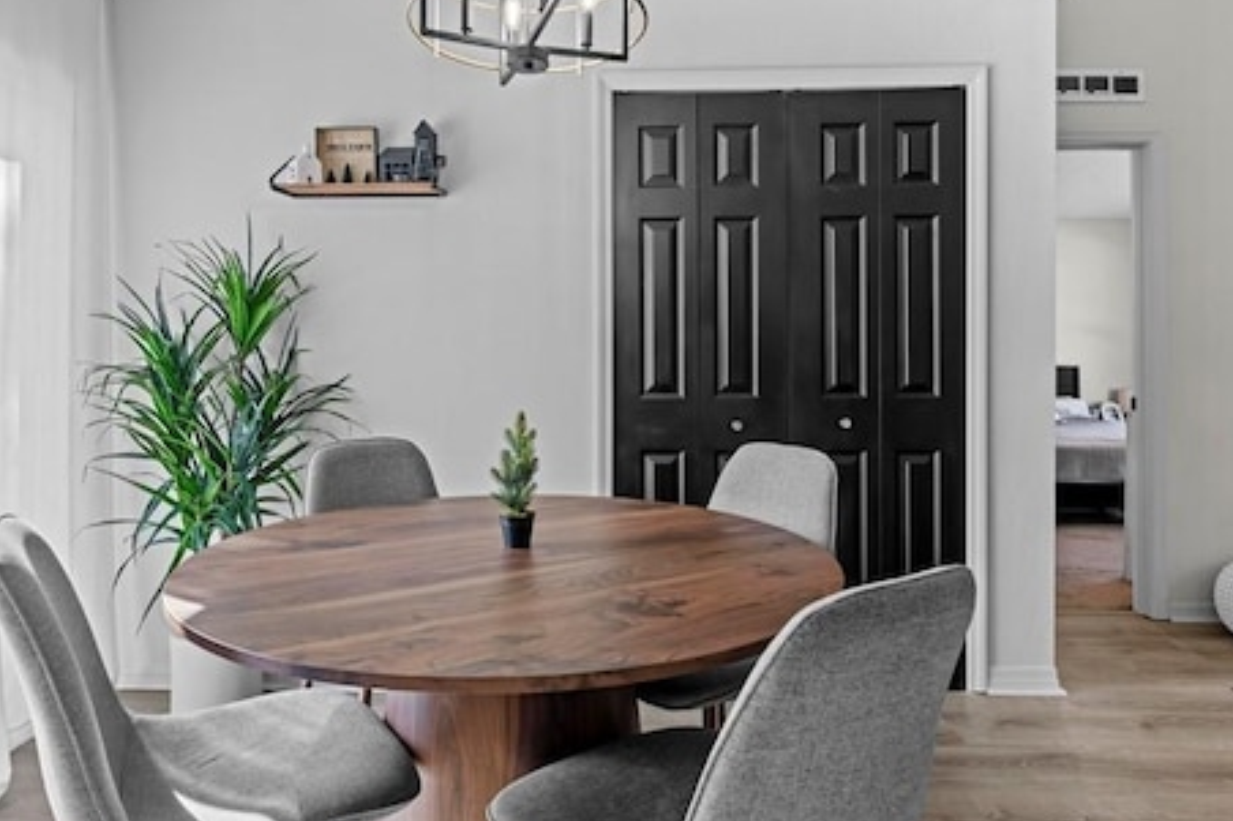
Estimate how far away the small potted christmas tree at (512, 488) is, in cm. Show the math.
Edge pixels: (520, 410), (509, 549)
Actual span ~ 27.0 cm
Span in pixels = sqrt((520 - 509)**2 + (549 - 410)**2) = 139 px
Focal length ~ 1060 px
Depth = focal length * actual span / span in pixels = 1060 * 27.0 / 139 = 205.9 cm
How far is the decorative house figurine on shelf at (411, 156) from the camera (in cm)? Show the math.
Edge pixels: (377, 158), (445, 158)
Actual span ~ 23.6 cm
Span in pixels = 445 - 377 = 68 px
Depth = focal length * actual span / span in pixels = 1060 * 23.6 / 68 = 367.9 cm
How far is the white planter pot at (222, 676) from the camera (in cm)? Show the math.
Edge pixels: (169, 678), (263, 678)
Actual span ~ 29.4 cm
Span in pixels = 263 - 169 = 94 px
Depth = focal length * actual span / span in pixels = 1060 * 29.4 / 94 = 331.5 cm
